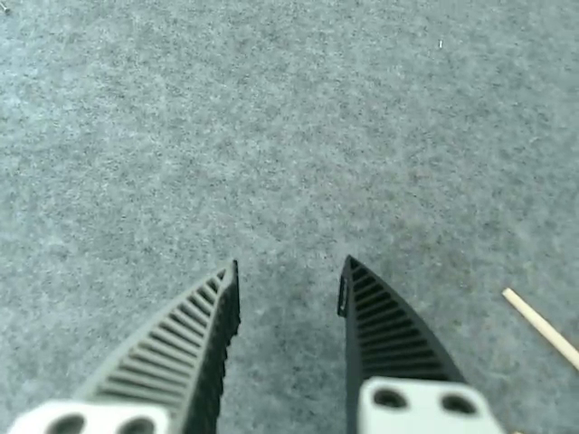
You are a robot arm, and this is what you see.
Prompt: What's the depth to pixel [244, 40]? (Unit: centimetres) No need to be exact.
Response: About 23 cm.

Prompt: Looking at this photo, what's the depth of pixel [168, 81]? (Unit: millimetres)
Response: About 217 mm.

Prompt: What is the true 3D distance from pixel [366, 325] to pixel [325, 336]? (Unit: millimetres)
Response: About 75 mm.

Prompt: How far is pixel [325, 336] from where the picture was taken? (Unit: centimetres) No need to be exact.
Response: About 18 cm.

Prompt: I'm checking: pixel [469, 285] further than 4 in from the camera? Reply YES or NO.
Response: YES.

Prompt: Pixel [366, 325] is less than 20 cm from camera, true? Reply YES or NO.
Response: YES.

